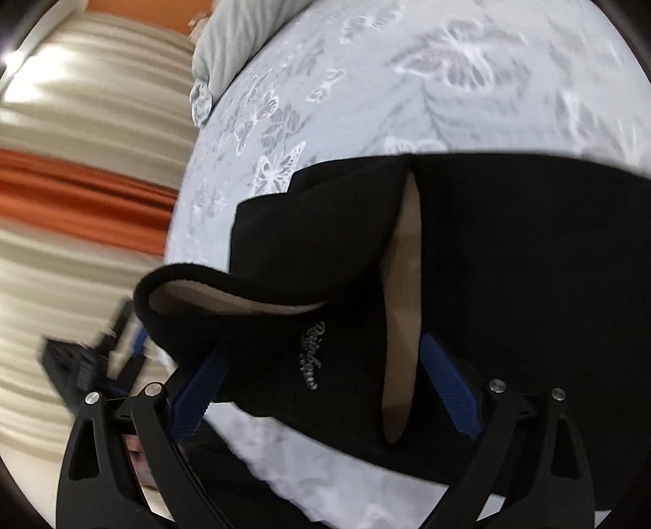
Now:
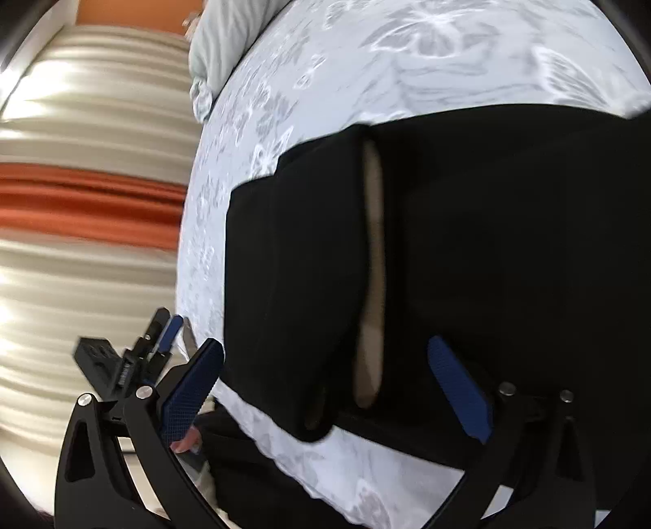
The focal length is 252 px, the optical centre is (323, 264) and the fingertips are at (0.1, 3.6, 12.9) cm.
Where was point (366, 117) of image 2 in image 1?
[393, 142]
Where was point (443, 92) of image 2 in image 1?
[475, 127]
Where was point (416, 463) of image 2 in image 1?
[433, 488]
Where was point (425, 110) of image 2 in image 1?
[458, 143]
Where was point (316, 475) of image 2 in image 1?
[321, 500]
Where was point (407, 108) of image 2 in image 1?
[438, 138]
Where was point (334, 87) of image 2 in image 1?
[354, 105]
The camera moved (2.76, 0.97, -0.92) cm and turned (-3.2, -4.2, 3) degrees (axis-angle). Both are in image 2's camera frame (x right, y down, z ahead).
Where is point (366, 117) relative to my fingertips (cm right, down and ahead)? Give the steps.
Same point in image 1: (393, 142)
Lens distortion: noticeable, but triangulation still works here
With the camera's turn undone = (393, 142) rotated by (3.2, 4.2, -3) degrees = (409, 117)
Parallax in x = 409 - 366 = 43 px
Pixels from centre = 409 - 323 = 86 px
Depth = (focal length · move right - pixels from centre · move ahead) / parallax = (252 · 2.76 - 86 · (-0.92)) / 43 = (695.52 - (-79.12)) / 43 = 774.64 / 43 = 18.0 cm
Right of the camera ≈ 3.5 cm
Down from the camera ≈ -12.1 cm
Offset = (right, down, depth) - fingertips = (3.5, -12.1, 18.0) - (0.1, 3.6, 12.9) = (3.4, -15.7, 5.1) cm
Between the fingers? no
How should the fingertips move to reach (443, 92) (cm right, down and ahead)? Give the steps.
Same point in image 1: (475, 127)
Lens distortion: too large to triangulate
Estimated depth ≈ 12.8 cm
Right of the camera ≈ 8.2 cm
Down from the camera ≈ -11.8 cm
Offset = (right, down, depth) - fingertips = (8.2, -11.8, 12.8) - (0.1, 3.6, 12.9) = (8.1, -15.4, -0.1) cm
Between the fingers? no
